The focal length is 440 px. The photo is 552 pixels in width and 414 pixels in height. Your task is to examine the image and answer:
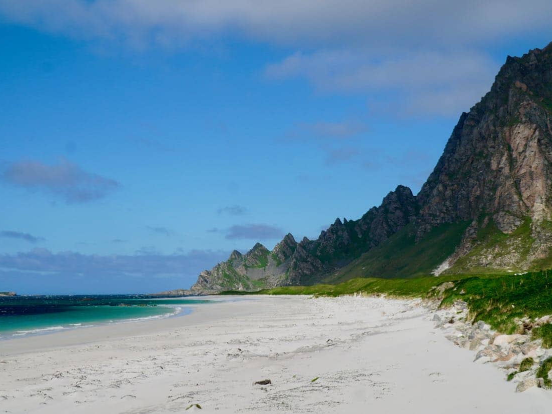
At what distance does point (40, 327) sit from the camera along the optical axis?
177ft

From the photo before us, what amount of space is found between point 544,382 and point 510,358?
3.29 metres

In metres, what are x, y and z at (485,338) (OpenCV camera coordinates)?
(9.02, 5.67, 18.84)

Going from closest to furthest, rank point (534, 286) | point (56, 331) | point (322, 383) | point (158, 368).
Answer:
point (322, 383) < point (158, 368) < point (534, 286) < point (56, 331)

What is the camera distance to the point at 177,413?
13.1 m

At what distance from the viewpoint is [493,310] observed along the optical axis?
2332 centimetres

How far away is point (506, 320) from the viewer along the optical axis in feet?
64.3

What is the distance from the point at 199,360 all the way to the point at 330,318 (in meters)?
29.3

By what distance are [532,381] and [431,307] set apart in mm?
35940

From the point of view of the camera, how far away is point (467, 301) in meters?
35.7

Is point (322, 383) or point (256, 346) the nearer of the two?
point (322, 383)

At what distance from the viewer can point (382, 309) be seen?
58.4 meters

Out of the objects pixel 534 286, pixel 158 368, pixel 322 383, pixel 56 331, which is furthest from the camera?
pixel 56 331

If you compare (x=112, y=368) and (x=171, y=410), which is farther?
(x=112, y=368)

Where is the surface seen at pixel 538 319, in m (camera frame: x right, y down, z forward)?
(10.51, 4.51, 17.46)

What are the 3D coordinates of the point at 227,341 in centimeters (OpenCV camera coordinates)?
(-330, 924, 3048)

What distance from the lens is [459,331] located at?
76.1 ft

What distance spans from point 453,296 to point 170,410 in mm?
35709

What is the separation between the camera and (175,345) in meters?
30.0

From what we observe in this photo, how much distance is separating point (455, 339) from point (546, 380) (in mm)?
9914

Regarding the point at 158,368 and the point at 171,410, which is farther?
the point at 158,368

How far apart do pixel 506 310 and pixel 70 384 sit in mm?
20369

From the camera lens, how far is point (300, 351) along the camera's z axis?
23.5 m
